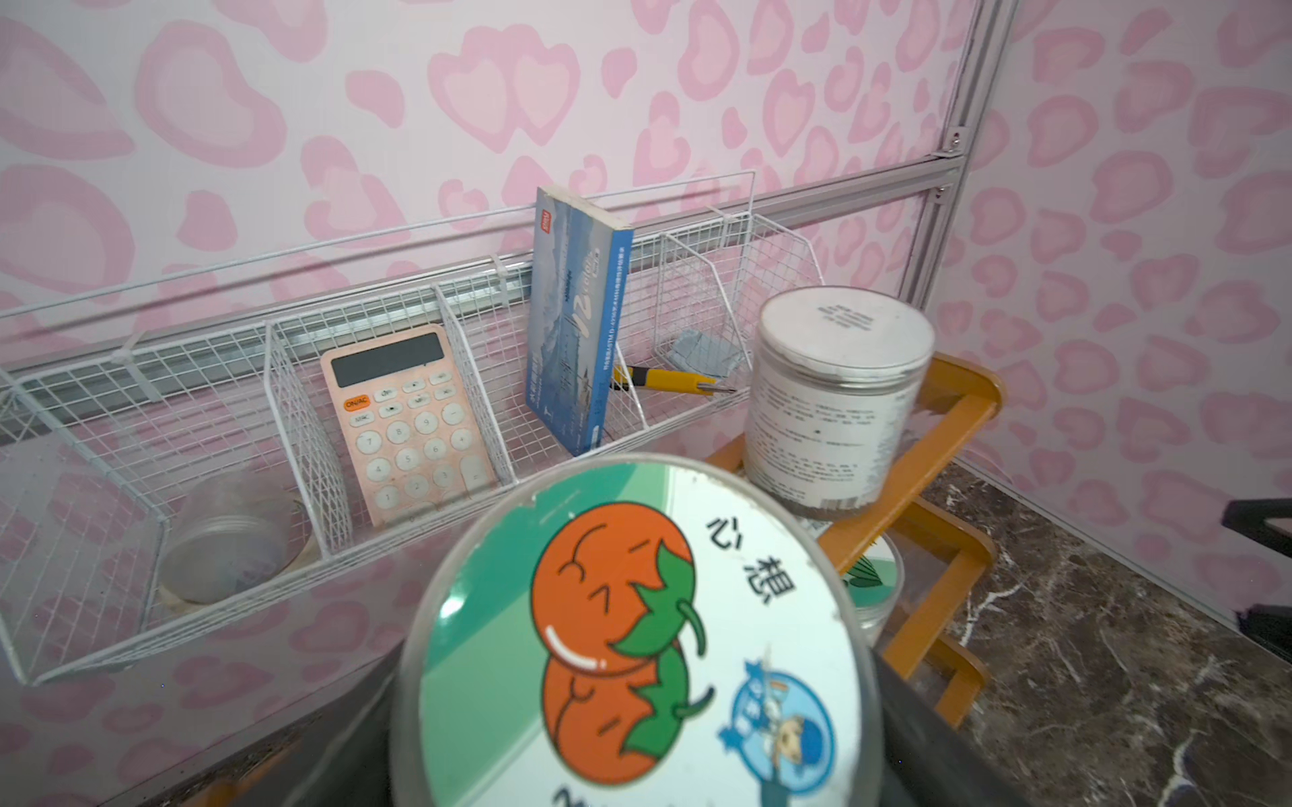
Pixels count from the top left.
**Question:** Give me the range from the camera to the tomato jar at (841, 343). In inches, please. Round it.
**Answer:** 9

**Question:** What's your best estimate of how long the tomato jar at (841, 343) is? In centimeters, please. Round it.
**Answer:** 12

